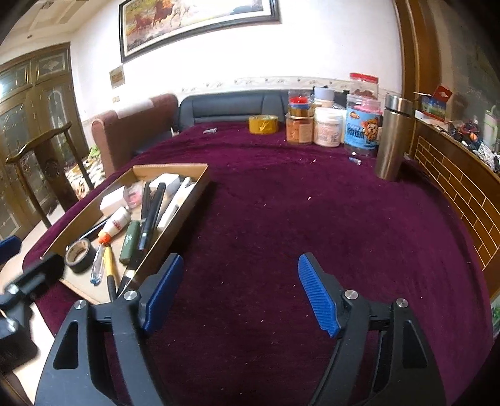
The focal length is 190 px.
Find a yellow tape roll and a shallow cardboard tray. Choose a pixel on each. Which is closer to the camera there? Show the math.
Yellow tape roll: pixel (259, 124), depth: about 60.2 cm
Shallow cardboard tray: pixel (91, 215), depth: about 28.4 cm
Comparison: 28.4 < 60.2
Answer: shallow cardboard tray
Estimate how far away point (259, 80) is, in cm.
146.2
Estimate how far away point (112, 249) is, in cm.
23.4
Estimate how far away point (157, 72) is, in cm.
159.7
